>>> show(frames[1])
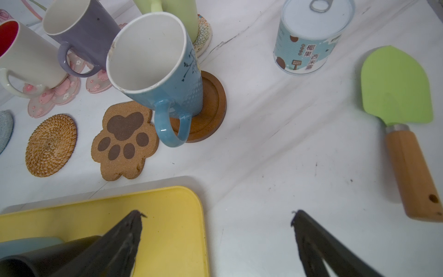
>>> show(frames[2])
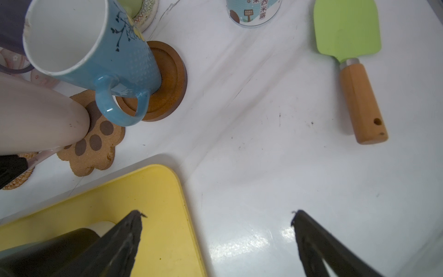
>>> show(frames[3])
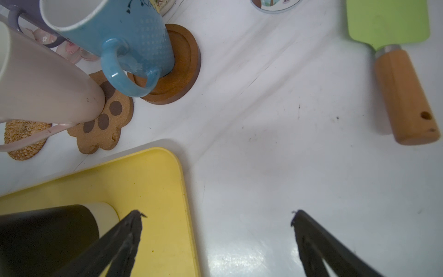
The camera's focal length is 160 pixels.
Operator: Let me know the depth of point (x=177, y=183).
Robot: Depth: 7.3 inches.
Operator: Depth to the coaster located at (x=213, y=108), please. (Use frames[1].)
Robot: Around 8.9 inches.
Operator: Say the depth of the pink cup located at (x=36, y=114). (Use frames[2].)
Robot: About 6.2 inches.
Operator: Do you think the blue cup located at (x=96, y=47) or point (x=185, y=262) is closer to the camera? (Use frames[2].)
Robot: The blue cup located at (x=96, y=47) is the nearer one.
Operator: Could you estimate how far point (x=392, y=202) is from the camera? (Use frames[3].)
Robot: Point (x=392, y=202) sits about 5.5 inches away.
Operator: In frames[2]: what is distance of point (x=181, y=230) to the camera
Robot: Somewhere near 7.7 inches.
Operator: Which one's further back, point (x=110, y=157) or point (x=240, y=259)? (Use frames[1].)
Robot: It's point (x=110, y=157).
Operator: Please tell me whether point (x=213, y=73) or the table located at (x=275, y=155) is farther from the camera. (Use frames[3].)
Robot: Point (x=213, y=73), I'd say.
